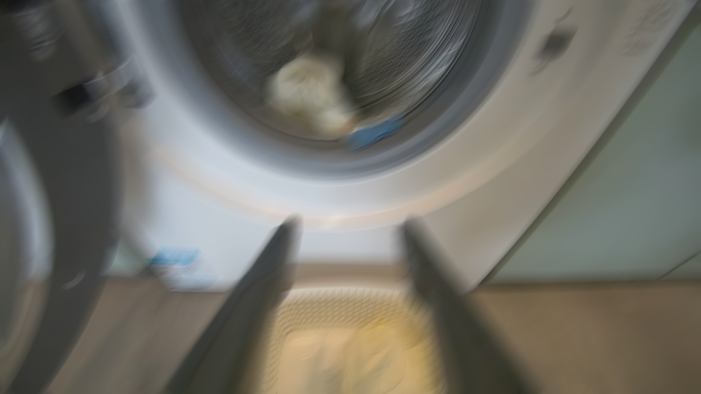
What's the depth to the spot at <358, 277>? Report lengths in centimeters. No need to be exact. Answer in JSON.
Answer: {"estimate_cm": 42}
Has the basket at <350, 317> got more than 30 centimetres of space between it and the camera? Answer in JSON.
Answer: {"estimate": true}
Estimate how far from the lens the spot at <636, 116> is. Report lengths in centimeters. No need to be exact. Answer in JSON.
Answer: {"estimate_cm": 27}
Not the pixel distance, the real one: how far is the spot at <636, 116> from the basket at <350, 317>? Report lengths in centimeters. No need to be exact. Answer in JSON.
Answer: {"estimate_cm": 49}
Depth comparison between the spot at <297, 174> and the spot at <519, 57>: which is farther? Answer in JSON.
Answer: {"estimate": "spot at <297, 174>"}
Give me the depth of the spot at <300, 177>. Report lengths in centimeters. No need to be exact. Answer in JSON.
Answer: {"estimate_cm": 35}
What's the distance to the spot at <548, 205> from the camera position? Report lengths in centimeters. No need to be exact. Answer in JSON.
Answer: {"estimate_cm": 37}
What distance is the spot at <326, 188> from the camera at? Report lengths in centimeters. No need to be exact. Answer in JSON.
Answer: {"estimate_cm": 36}
